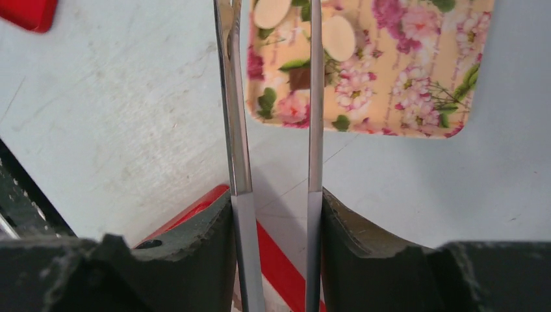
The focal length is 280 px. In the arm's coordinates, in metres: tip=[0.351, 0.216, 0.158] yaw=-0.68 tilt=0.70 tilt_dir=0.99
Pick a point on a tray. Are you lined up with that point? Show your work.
Tray: at (416, 78)
Where the gripper would land if lowered straight down: (290, 146)
Gap right in the picture ≈ 0.123 m
Gap up in the picture ≈ 0.069 m
Picture right, in the arm's axes = (cos(yaw), sin(yaw)) = (cos(-0.68), sin(-0.68)) = (0.778, -0.629)
Picture up, in the arm's axes = (-sin(yaw), cos(yaw)) = (0.629, 0.778)
Move = gap right × picture right + gap up × picture up = 0.123 × (0.778, -0.629) + 0.069 × (0.629, 0.778) = (0.139, -0.024) m
New position = tip + move = (0.351, 0.216) + (0.139, -0.024) = (0.490, 0.192) m
Length of the move = √(0.139² + (-0.024)²) = 0.141 m
Lined up (within 0.02 m)? 0.141 ≥ 0.02, so no
